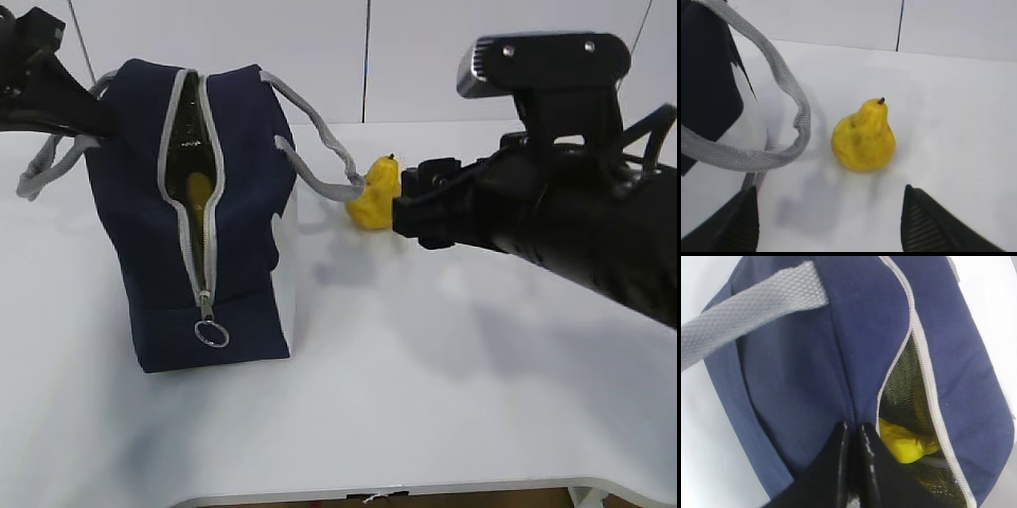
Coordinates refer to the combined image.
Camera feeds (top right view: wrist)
The distance separating the pear near (865, 137) from the fingertips is 22 cm.
